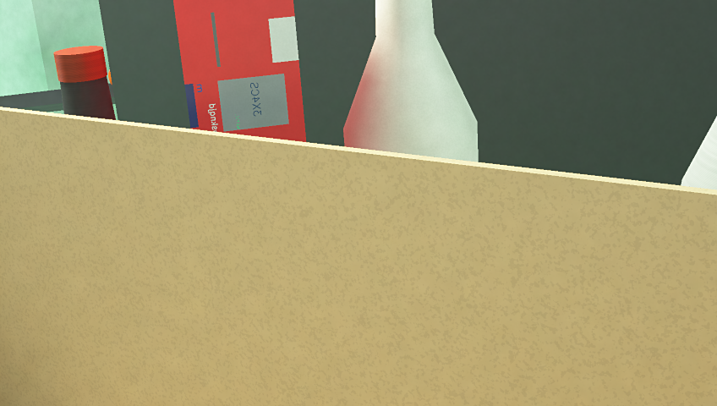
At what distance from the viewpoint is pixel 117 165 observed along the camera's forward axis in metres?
0.440

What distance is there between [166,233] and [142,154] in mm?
39

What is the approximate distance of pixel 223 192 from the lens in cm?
40.6

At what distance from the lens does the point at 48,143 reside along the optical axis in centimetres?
46.3

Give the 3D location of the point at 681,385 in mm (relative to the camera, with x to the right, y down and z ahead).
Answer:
(110, 62, 315)

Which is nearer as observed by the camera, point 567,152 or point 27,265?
point 27,265

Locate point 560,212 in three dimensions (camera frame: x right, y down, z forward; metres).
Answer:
(0.070, 0.003, 0.319)

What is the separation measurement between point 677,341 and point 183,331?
9.49 inches

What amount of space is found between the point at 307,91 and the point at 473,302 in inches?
24.75

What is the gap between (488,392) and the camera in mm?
361

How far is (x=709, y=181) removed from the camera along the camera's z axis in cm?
37.4

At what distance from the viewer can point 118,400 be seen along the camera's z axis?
50.2 cm

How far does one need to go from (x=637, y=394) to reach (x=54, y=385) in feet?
1.137

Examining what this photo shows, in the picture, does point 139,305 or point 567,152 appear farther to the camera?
point 567,152

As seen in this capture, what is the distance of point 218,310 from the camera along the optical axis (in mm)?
433

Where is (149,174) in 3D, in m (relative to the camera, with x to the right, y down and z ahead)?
(-0.098, -0.013, 0.429)

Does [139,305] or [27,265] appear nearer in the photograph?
[139,305]

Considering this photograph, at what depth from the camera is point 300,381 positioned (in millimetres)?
418

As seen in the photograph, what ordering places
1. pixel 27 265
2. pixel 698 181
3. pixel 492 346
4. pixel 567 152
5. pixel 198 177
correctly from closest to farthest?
pixel 492 346 < pixel 698 181 < pixel 198 177 < pixel 27 265 < pixel 567 152

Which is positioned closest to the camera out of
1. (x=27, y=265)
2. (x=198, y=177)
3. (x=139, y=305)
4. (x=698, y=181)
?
(x=698, y=181)

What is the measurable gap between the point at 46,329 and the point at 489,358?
280mm

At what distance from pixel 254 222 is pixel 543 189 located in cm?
13.7

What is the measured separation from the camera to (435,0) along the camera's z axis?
2.730ft
